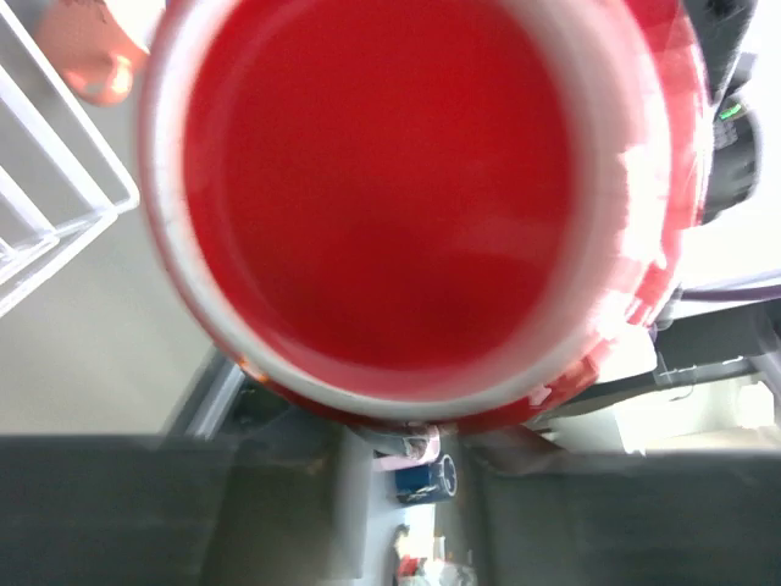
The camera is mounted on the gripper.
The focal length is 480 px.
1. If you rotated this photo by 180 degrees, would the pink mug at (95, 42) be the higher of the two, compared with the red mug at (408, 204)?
no
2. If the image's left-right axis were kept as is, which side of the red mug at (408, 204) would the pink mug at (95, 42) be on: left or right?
left
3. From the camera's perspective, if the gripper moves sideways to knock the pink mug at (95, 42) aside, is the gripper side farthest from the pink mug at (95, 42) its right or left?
right
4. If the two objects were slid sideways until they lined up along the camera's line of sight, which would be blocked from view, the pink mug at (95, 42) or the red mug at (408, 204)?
the pink mug
